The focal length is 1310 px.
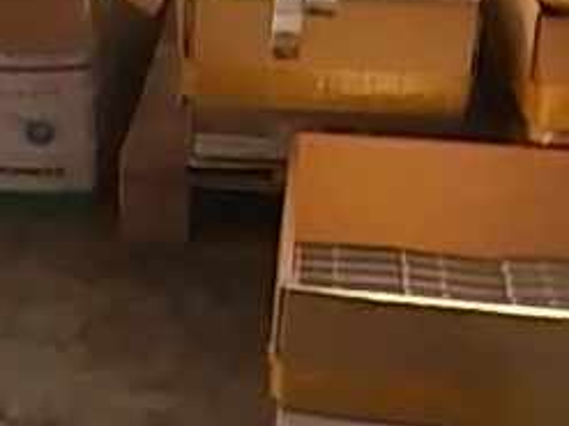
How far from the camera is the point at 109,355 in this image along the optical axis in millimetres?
1588

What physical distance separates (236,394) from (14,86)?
0.494m

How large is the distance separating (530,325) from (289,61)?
40.4 cm

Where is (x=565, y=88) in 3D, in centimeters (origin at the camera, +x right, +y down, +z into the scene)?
(33.7, -14.9, 155.4)

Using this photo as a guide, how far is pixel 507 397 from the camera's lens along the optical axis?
4.502ft

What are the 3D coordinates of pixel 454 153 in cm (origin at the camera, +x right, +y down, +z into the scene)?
(20.9, -7.3, 159.6)

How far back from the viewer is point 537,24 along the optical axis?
1511mm

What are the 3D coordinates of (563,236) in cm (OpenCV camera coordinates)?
(35.2, 2.9, 163.7)

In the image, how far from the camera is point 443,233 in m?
1.628

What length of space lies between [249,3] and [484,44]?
285 millimetres

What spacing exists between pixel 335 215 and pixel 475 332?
1.143 ft

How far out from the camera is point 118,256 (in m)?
1.685

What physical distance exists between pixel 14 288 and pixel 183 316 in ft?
0.768

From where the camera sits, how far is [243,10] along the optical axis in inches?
58.43

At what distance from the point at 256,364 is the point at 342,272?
0.658 ft

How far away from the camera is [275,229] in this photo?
167.1 cm

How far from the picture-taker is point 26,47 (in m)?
1.657

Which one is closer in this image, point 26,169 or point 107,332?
point 107,332

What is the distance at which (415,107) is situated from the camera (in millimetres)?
1622

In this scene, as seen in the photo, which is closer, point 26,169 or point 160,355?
point 160,355
